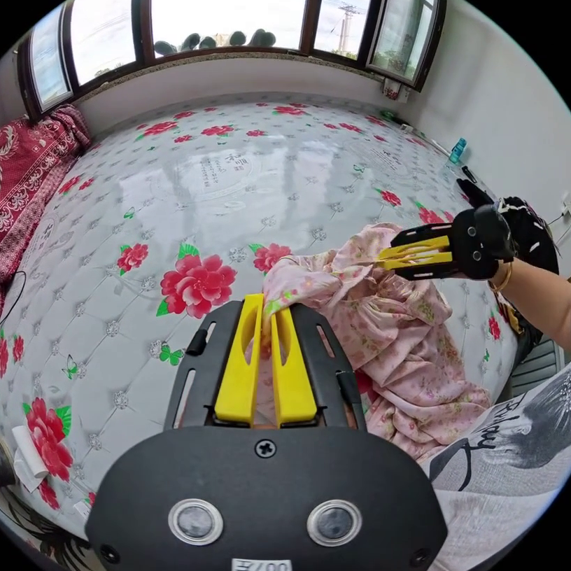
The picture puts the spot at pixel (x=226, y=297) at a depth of 35.9 cm.
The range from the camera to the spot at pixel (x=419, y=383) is 27.5 cm.
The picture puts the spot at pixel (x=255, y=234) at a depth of 43.8 cm.
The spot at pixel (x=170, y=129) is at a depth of 74.1 cm.
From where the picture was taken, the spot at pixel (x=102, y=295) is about 31.7 cm away.
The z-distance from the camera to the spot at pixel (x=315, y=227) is 47.4 cm.
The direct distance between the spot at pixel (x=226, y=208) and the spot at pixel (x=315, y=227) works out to 23.0 cm.
